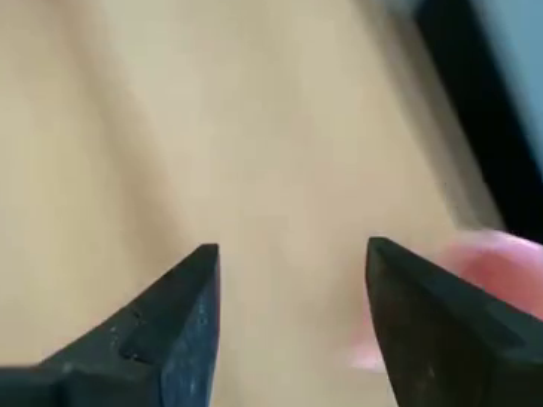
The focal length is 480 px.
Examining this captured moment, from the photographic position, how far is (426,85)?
0.365 metres

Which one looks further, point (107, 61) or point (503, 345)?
point (107, 61)

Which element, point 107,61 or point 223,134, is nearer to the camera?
point 223,134

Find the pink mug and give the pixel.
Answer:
[512, 294]

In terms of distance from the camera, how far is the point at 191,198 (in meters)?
0.338

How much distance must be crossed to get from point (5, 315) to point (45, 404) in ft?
1.243

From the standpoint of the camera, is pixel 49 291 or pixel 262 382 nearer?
pixel 262 382

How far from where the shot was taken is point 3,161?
368 millimetres

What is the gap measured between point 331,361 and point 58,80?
0.302 metres

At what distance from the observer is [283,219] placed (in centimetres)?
34.1

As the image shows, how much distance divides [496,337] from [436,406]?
0.016 meters

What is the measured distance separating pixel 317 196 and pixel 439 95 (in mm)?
124

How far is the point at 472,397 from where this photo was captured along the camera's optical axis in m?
0.066

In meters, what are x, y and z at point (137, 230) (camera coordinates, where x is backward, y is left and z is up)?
(-0.372, 0.105, -0.021)

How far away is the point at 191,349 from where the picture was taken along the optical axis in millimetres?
74

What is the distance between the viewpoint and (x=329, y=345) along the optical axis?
33.3 centimetres

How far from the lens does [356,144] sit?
35.1cm

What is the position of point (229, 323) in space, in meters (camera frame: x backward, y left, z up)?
(-0.331, 0.029, -0.082)
